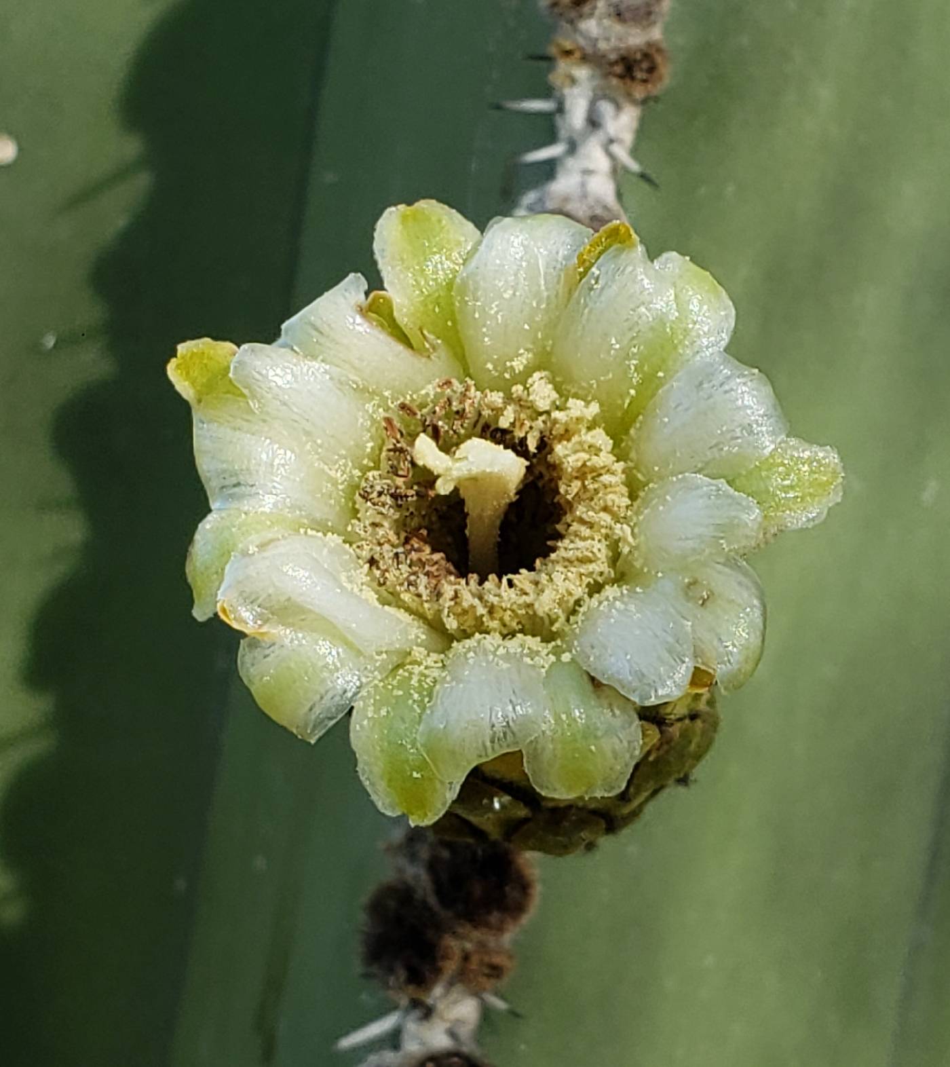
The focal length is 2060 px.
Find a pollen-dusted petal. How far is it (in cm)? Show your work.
Pixel: (313, 595)
Edge pixels: (226, 570), (444, 640)
Span in pixels = √((444 − 226)² + (640 − 570)²) = 229 px
Real span ≈ 1.1 cm
Depth = focal length × real span ÷ span in pixels = 2060 × 1.1 ÷ 229 = 9.9 cm
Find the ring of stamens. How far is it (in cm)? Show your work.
Pixel: (532, 526)
Edge pixels: (357, 550), (623, 477)
Span in pixels = √((623 − 357)² + (550 − 477)²) = 276 px
Real span ≈ 1.4 cm
Depth = focal length × real span ÷ span in pixels = 2060 × 1.4 ÷ 276 = 10.4 cm
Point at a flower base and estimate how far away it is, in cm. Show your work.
Pixel: (591, 816)
Edge pixels: (442, 835), (716, 729)
Span in pixels = √((716 − 442)² + (835 − 729)²) = 294 px
Real span ≈ 1.5 cm
Depth = focal length × real span ÷ span in pixels = 2060 × 1.5 ÷ 294 = 10.5 cm
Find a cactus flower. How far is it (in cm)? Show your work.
Pixel: (494, 505)
Edge pixels: (195, 590), (782, 419)
Span in pixels = √((782 − 195)² + (590 − 419)²) = 611 px
Real span ≈ 2.9 cm
Depth = focal length × real span ÷ span in pixels = 2060 × 2.9 ÷ 611 = 9.8 cm
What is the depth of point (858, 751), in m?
0.13
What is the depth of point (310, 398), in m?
0.10
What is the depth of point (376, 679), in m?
0.10
